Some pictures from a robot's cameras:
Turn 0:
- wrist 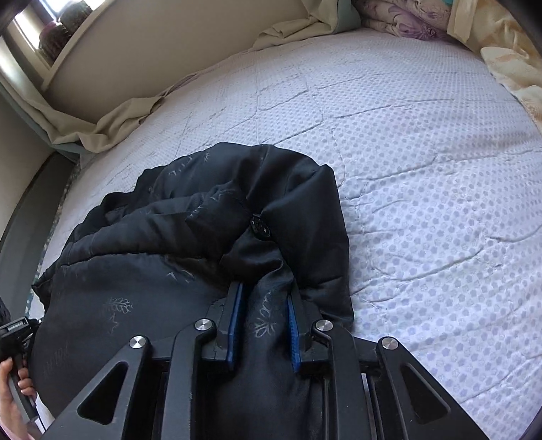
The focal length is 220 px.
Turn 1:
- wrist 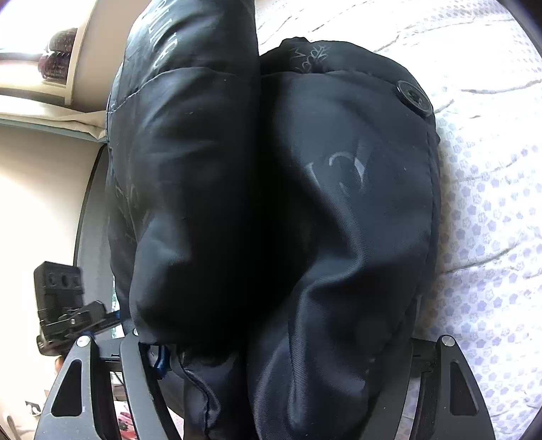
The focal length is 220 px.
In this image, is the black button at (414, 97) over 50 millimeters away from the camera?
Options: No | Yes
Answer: Yes
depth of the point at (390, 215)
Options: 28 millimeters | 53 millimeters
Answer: 53 millimeters
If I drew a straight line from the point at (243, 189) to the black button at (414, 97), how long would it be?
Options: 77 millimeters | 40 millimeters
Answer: 77 millimeters
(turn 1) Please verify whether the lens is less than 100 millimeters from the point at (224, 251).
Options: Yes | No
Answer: Yes
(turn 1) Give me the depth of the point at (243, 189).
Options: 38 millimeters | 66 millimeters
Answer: 66 millimeters
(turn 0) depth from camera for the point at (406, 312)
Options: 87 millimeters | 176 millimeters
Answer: 87 millimeters
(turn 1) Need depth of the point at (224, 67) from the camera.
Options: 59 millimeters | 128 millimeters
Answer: 59 millimeters
